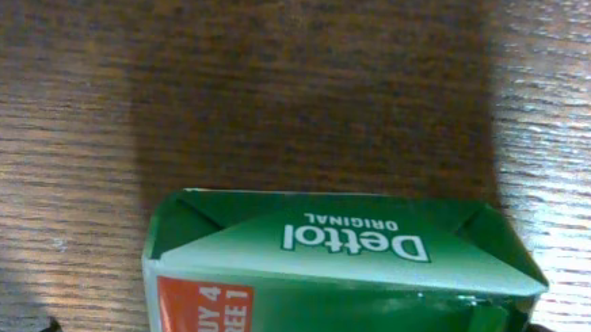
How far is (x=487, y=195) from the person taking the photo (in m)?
0.082

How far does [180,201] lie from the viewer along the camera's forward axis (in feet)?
0.241

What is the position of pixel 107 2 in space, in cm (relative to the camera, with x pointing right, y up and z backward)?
(-2.8, 2.4, -6.5)

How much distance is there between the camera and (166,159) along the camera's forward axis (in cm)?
7.6

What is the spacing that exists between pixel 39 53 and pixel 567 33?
82 mm

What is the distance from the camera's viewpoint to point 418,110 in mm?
75

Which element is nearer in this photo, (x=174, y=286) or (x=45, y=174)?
(x=174, y=286)

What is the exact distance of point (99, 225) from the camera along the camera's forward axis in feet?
0.266

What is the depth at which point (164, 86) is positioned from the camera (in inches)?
2.79

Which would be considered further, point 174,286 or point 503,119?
point 503,119

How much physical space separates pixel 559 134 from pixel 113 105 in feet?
0.249

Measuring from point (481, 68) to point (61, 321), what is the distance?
3.76 inches

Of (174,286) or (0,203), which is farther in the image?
(0,203)

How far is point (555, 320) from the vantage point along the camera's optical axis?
0.096 m

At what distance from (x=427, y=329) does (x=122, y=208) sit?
0.183 ft

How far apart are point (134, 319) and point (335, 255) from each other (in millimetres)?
54

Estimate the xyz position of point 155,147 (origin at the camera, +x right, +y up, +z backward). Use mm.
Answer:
(-24, 3, -75)

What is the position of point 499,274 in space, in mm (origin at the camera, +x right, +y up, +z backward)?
(28, -15, -60)

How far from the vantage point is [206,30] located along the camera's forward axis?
2.66 inches

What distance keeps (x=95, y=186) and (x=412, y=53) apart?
5.9 cm

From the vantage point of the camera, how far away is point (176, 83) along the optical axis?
0.232 ft
